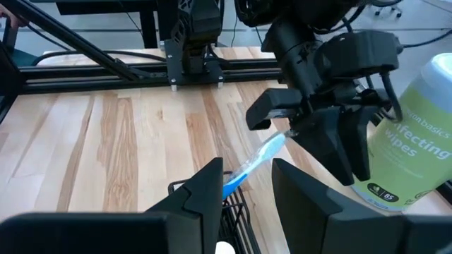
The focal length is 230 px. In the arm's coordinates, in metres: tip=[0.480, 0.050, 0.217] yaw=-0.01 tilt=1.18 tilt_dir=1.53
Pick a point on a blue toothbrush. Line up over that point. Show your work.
Blue toothbrush: at (258, 161)
Where the gripper would land: below the picture
Gap right in the picture ≈ 0.026 m
Gap up in the picture ≈ 0.070 m
Picture right, in the arm's axes = (cos(yaw), sin(yaw)) = (cos(-0.01), sin(-0.01)) = (1.000, -0.010)
Picture up, in the arm's axes = (-sin(yaw), cos(yaw)) = (0.010, 1.000)
Move = gap right × picture right + gap up × picture up = 0.026 × (1.000, -0.010) + 0.070 × (0.010, 1.000) = (0.027, 0.070) m
Goal = tip + move = (0.480, 0.050) + (0.027, 0.070) = (0.507, 0.120) m
Length of the move = √(0.027² + 0.070²) = 0.075 m
Lined up before the move (within 0.02 m)? 0.075 ≥ 0.02, so no
